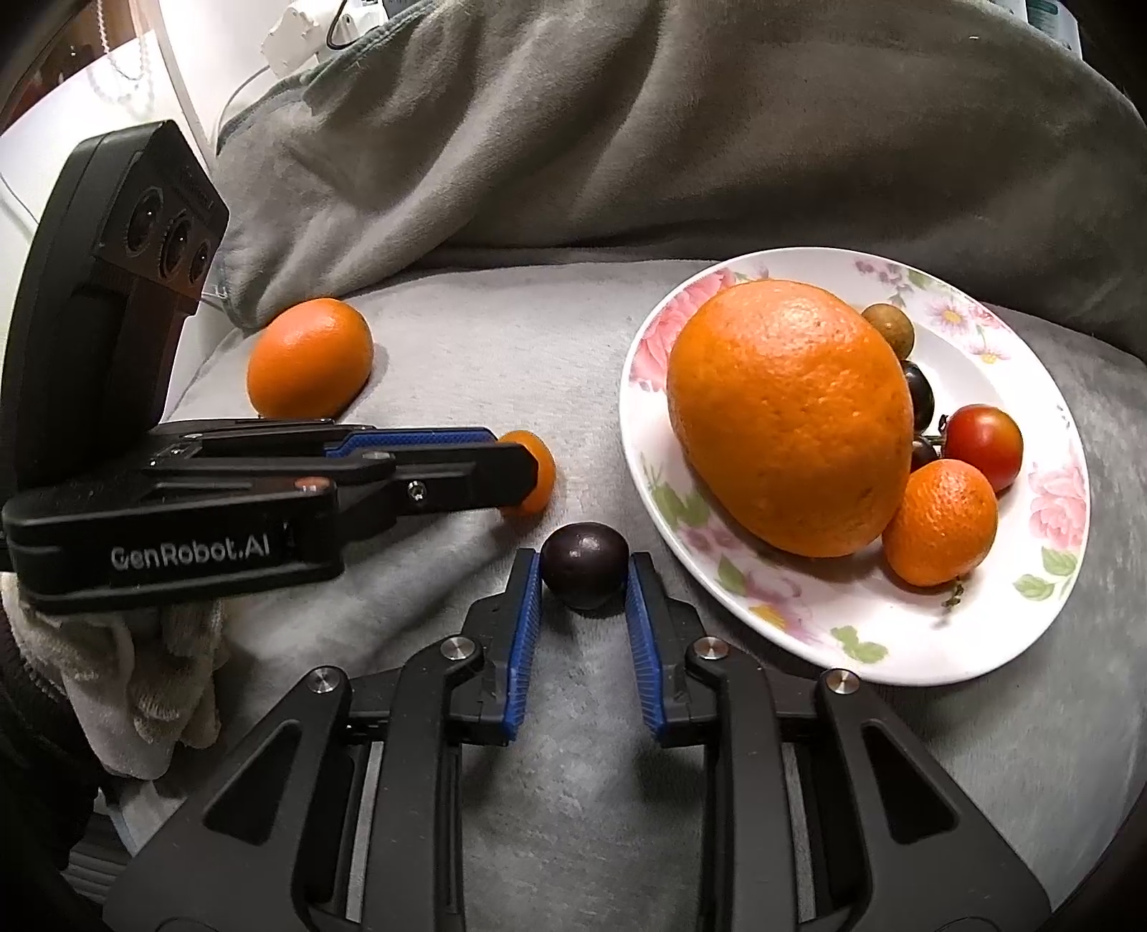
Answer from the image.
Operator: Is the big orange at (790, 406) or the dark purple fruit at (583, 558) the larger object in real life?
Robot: big orange
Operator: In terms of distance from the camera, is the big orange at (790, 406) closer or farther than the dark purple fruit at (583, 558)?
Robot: closer
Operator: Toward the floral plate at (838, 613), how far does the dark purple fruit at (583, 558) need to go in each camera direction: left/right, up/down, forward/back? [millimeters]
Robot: right 62, down 12, back 22
